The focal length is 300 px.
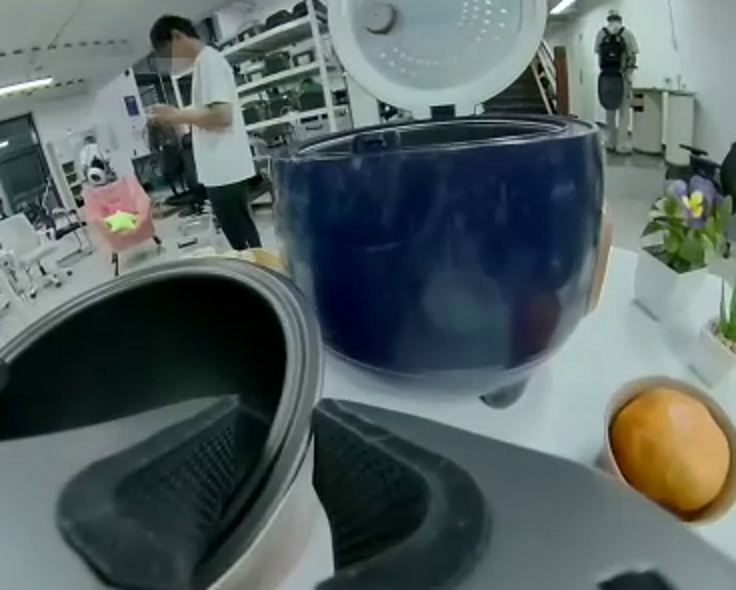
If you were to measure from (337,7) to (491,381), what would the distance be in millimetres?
452

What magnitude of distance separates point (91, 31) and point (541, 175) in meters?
4.79

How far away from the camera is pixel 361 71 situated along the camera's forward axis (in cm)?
33.8

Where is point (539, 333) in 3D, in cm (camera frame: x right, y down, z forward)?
(11.3, 2.6, 19.9)

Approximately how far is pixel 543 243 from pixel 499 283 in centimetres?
3.4

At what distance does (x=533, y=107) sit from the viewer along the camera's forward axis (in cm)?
404.5

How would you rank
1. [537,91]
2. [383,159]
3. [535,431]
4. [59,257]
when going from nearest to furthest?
[383,159] → [535,431] → [59,257] → [537,91]

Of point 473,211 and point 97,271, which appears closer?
point 473,211

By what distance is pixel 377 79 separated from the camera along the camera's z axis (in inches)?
13.41

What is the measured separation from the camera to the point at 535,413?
0.25 metres

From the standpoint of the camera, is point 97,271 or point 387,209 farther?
point 97,271

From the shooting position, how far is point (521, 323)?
0.19m

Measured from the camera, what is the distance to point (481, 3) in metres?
0.26

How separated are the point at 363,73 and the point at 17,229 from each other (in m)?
4.06

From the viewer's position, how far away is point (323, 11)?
6.532 ft

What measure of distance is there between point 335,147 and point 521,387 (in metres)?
0.29

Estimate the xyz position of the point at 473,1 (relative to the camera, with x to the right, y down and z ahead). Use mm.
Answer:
(147, -325, 260)

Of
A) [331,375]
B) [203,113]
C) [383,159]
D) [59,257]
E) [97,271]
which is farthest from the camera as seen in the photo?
[59,257]

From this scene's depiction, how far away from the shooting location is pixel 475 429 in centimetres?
24.9

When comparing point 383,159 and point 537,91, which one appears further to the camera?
point 537,91

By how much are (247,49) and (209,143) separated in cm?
214.4

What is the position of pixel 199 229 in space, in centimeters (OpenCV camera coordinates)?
(-144.5, -56.0, 228.1)

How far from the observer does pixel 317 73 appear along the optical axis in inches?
89.28
